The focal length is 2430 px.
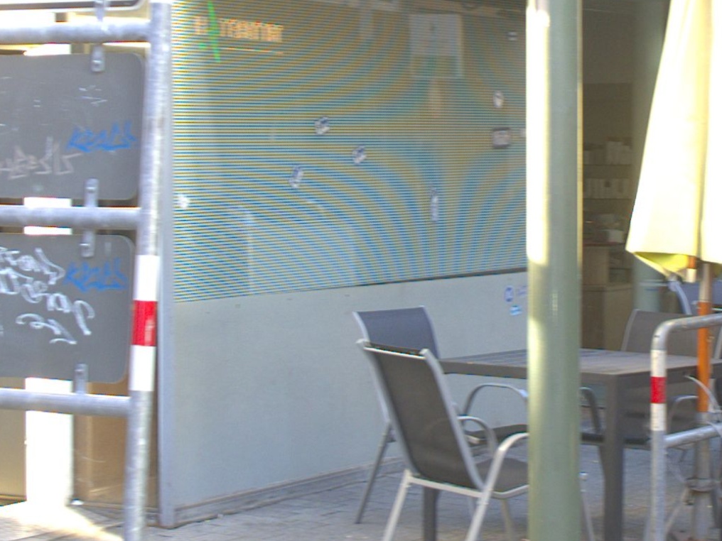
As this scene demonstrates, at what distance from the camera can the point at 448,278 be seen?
12.1 metres

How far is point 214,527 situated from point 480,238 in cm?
269

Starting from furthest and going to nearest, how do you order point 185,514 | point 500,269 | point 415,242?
point 500,269 > point 415,242 > point 185,514

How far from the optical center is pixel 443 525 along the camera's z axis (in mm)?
9892

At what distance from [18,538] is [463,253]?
328 centimetres

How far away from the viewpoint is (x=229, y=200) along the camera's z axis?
10311 mm

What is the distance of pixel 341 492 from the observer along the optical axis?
11.1m

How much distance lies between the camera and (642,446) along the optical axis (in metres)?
9.87

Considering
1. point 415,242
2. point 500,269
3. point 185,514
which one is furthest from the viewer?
point 500,269

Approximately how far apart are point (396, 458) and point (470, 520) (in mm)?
651

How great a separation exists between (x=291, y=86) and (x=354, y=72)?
60 centimetres

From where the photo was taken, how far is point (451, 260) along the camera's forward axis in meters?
12.0

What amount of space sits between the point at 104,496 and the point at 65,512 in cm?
18

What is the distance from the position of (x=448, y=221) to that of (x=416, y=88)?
74 cm

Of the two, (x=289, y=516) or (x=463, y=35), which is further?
(x=463, y=35)

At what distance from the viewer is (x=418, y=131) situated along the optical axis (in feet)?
38.4

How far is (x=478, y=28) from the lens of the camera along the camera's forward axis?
1226cm

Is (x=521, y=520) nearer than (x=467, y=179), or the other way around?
(x=521, y=520)

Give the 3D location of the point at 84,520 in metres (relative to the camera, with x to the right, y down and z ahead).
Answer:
(-1.15, 1.04, 10.14)

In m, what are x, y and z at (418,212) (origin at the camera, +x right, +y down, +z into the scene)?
(0.28, -0.28, 11.76)

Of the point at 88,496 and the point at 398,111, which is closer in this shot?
the point at 88,496

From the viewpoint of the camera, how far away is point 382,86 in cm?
1145

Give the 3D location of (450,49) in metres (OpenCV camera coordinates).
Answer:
(0.44, -1.08, 11.97)
